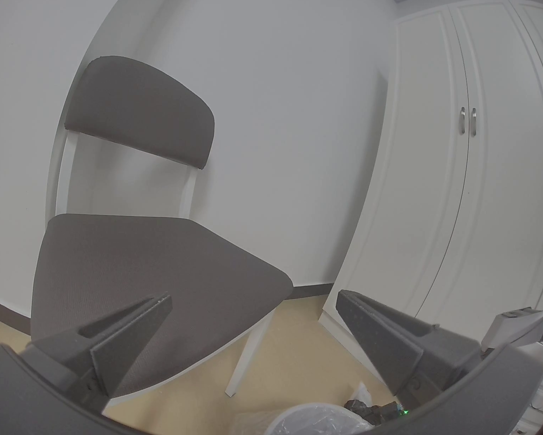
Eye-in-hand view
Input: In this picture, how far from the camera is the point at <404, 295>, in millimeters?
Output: That's 592mm.
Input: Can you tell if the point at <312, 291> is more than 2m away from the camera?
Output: Nope.
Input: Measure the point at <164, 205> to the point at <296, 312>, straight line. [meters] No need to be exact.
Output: Approximately 0.85m.
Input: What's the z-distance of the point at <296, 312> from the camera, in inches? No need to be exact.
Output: Around 38in.
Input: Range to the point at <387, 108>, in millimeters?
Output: Close to 723mm.
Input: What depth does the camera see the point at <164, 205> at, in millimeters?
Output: The camera is 578mm from the point at <164, 205>.
